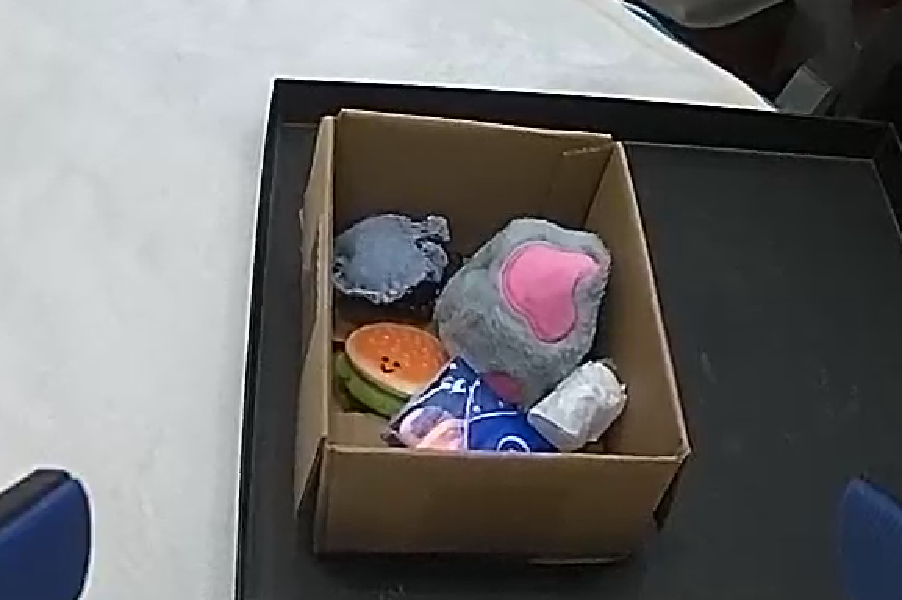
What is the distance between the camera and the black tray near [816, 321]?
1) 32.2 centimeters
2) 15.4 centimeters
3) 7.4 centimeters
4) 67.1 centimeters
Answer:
4
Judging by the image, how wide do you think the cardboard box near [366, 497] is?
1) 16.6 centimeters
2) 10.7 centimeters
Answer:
1
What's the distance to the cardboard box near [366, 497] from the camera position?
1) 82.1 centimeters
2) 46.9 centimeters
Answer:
2
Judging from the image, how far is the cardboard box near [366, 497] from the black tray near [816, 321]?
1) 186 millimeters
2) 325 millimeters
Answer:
2
